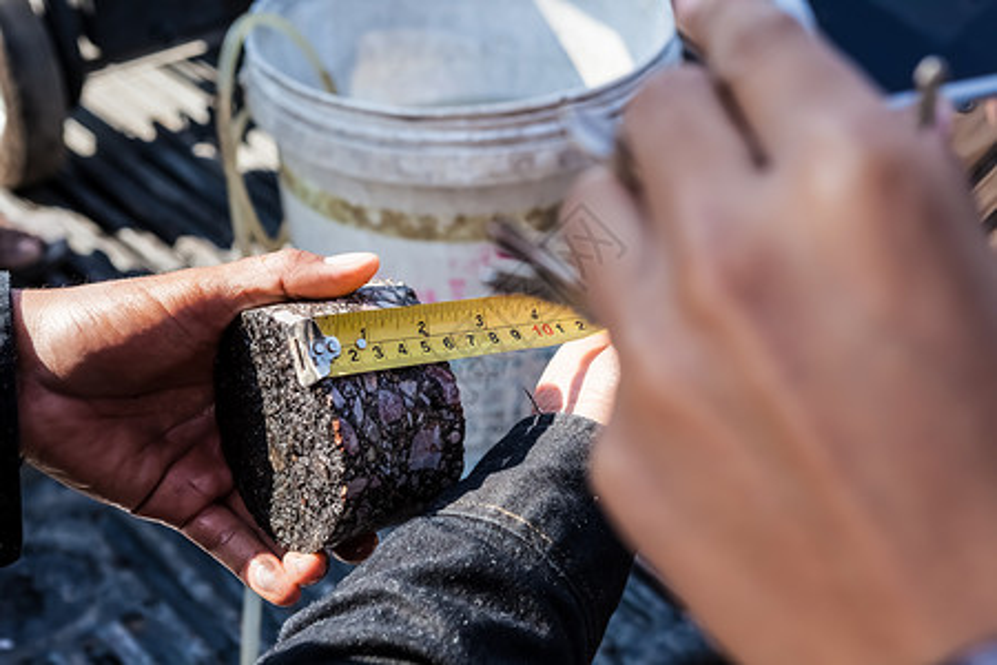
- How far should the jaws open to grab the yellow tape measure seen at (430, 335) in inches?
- 0.9 in.
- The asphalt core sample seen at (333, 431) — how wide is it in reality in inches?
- 4.1 in.
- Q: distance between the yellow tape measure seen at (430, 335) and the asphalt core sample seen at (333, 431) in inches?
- 2.5 in.
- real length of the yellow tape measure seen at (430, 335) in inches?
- 5.0 in.
